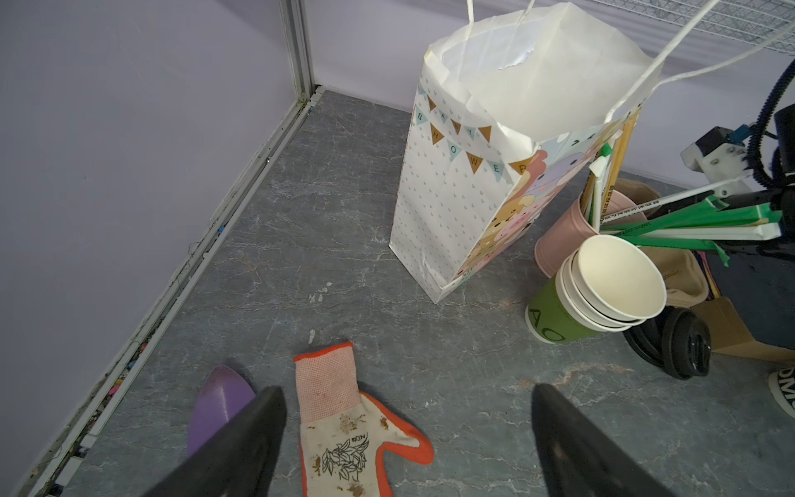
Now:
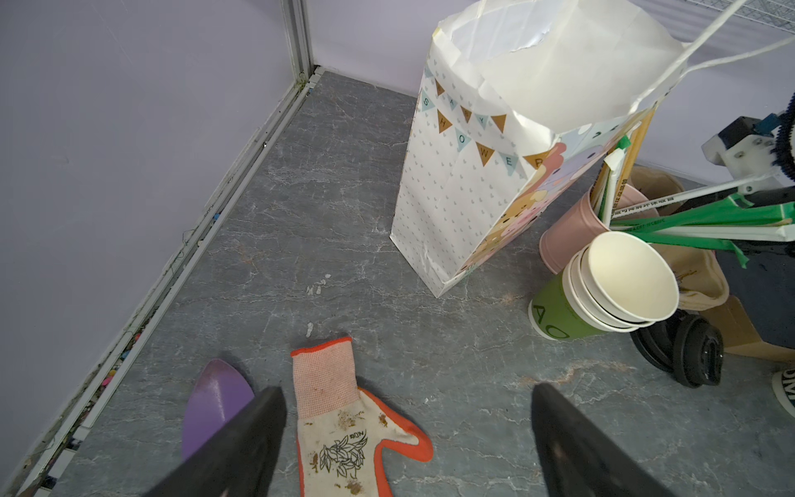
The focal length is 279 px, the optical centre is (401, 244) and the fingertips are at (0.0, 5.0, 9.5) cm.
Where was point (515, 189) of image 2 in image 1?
[503, 194]
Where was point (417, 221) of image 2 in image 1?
[414, 229]
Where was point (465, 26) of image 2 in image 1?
[454, 48]
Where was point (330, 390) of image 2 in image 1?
[331, 395]
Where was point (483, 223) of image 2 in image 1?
[475, 227]
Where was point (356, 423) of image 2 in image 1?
[357, 426]
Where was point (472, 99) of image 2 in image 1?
[461, 113]
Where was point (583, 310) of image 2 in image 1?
[576, 311]
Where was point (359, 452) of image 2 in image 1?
[360, 454]
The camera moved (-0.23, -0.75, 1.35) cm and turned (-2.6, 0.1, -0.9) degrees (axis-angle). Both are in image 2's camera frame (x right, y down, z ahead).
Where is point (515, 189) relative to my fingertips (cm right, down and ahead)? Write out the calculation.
Match in image 1: (503, 194)
Lens distortion: small
Corrected for the turn = (503, 194) rotated by (2.6, -0.1, 0.9) degrees = (504, 182)
Disparity in x = 504 − 515 = -11 px
Pixels from centre = 504 − 401 = 103 px
Depth = (focal length × move right − pixels from centre × move ahead) ÷ disparity = (279 × (-0.23) − 103 × 1.35) ÷ (-11) = (-64.17 − 139.05) ÷ (-11) = -203.22 ÷ (-11) = 18.5 cm
Right of the camera ≈ 7.6 cm
Down from the camera ≈ -3.4 cm
Offset = (right, down, depth) − fingertips = (7.6, -3.4, 18.5) − (0.0, 5.0, 9.5) = (7.6, -8.4, 9.0) cm
Between the fingers? no
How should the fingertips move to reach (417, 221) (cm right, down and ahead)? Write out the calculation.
Match in image 1: (414, 229)
Lens distortion: small
Corrected for the turn = (414, 229) rotated by (2.6, -0.1, 0.9) degrees = (414, 216)
Disparity in y = 216 − 221 = -5 px, too small to triangulate
Estimated depth ≈ 33.3 cm
Right of the camera ≈ 2.0 cm
Down from the camera ≈ -2.6 cm
Offset = (right, down, depth) − fingertips = (2.0, -2.6, 33.3) − (0.0, 5.0, 9.5) = (2.0, -7.6, 23.8) cm
Between the fingers? no
